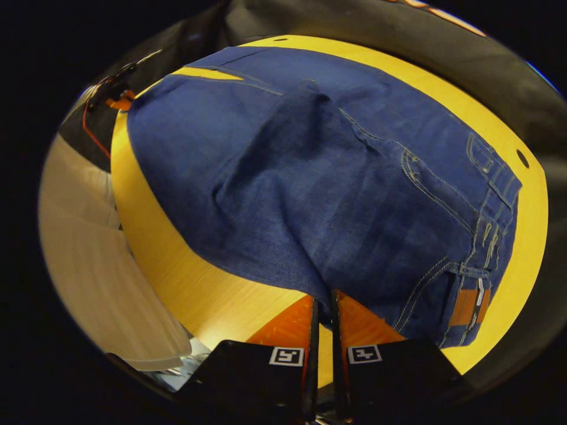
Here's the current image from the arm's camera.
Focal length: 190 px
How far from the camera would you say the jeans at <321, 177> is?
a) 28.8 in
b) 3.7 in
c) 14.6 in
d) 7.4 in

d) 7.4 in

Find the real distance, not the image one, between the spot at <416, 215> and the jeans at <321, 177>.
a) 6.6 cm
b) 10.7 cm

b) 10.7 cm

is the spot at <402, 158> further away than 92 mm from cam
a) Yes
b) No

a) Yes

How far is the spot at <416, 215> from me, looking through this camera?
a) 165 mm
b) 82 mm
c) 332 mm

a) 165 mm

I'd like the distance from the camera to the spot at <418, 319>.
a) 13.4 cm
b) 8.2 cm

a) 13.4 cm

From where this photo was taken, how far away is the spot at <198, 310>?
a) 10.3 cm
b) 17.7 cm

b) 17.7 cm

